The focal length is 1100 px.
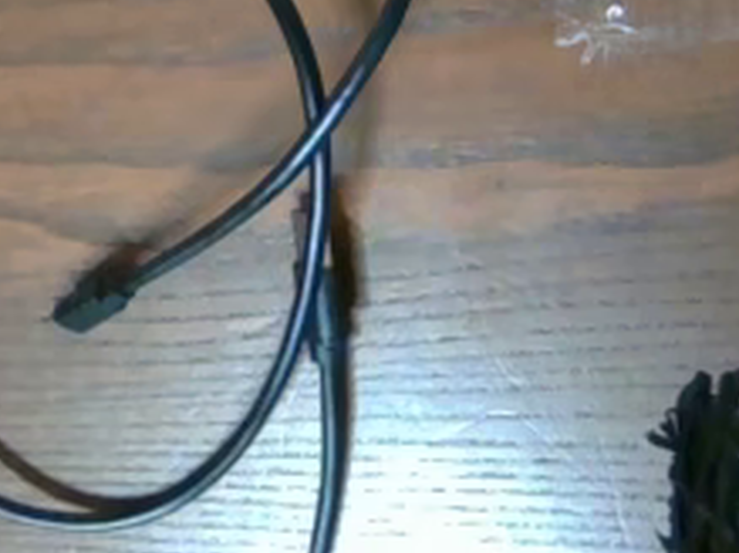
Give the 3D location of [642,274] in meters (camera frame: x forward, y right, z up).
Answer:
(0.244, 0.055, 0.001)

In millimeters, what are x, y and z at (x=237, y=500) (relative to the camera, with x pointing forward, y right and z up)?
(277, -33, -55)

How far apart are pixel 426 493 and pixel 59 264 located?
0.342 feet

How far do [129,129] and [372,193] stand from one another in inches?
2.40

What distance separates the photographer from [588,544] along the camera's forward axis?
0.260 m

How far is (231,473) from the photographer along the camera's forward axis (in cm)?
27.6

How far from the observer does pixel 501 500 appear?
26.2cm

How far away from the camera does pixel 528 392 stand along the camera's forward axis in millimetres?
255

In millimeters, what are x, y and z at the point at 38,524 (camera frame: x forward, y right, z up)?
(290, -88, -66)

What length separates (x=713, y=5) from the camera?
0.229 meters

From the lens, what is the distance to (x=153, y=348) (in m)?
0.272

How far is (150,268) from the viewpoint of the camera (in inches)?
9.59

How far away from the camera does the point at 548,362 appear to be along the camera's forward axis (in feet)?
0.829

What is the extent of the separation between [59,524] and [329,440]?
0.080 meters

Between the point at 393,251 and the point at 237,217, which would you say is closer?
the point at 237,217

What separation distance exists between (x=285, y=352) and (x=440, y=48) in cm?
7.7

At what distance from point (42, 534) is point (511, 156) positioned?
0.159m

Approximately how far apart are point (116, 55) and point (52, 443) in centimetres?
10.4

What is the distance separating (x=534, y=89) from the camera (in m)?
0.239
